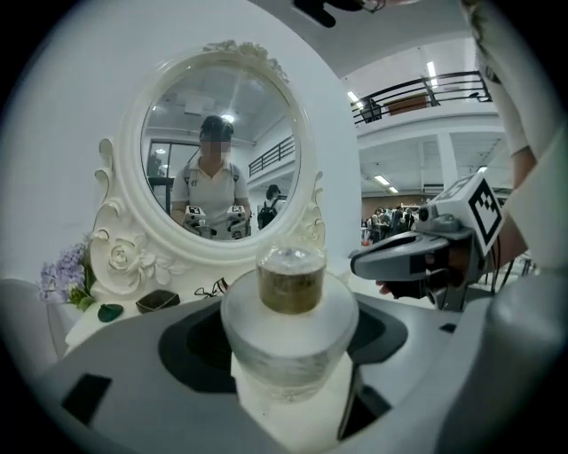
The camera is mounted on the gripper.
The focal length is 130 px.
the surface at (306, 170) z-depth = 43.1 centimetres
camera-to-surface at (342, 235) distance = 63.5 centimetres
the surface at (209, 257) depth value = 25.4 centimetres
